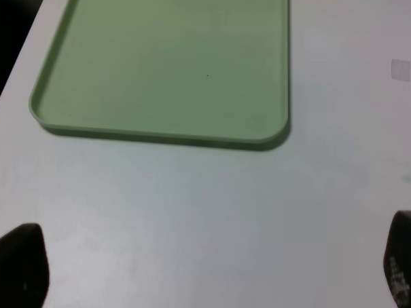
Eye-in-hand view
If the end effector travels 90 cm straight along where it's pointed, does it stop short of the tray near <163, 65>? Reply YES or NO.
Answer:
NO
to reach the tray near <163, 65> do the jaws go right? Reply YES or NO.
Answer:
NO
